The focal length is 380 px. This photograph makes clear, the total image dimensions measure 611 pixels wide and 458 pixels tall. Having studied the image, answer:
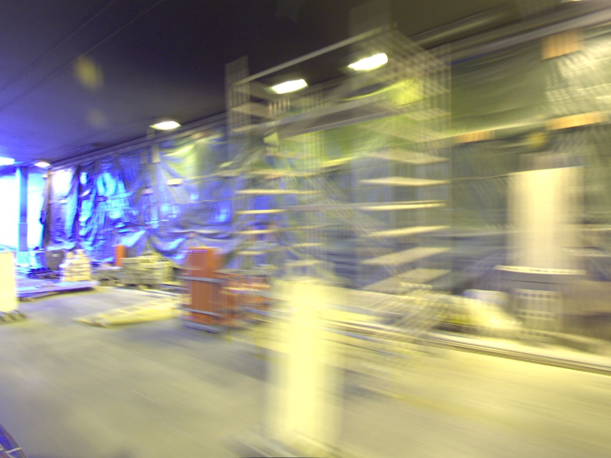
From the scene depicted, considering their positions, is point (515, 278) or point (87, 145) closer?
point (515, 278)

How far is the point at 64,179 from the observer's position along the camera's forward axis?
15039 millimetres

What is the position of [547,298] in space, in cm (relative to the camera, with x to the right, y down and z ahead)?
(311, 87, 511)

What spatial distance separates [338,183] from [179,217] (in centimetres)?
520

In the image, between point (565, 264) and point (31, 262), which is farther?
point (31, 262)

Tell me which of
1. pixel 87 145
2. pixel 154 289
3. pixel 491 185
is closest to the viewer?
pixel 491 185

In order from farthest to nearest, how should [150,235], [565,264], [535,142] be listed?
[150,235], [535,142], [565,264]

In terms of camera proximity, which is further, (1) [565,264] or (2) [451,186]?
(2) [451,186]

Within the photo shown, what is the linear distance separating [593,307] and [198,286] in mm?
7545

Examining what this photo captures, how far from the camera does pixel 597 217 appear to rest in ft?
17.2

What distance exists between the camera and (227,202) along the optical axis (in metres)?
9.58

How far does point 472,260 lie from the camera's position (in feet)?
20.1

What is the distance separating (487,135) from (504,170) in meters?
0.59

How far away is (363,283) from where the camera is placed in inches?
284

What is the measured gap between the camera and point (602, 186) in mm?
5266

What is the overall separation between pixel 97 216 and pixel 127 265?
4453 mm

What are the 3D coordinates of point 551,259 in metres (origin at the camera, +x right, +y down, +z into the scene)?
(3.34, 0.40, 5.40)

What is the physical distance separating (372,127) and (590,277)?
3.95 m

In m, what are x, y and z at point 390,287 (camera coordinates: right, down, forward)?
(1.48, 1.02, 6.85)

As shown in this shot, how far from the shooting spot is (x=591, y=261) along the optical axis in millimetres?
5199

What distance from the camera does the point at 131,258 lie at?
1188cm

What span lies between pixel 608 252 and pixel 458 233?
6.05 ft

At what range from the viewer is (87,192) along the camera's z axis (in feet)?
46.2
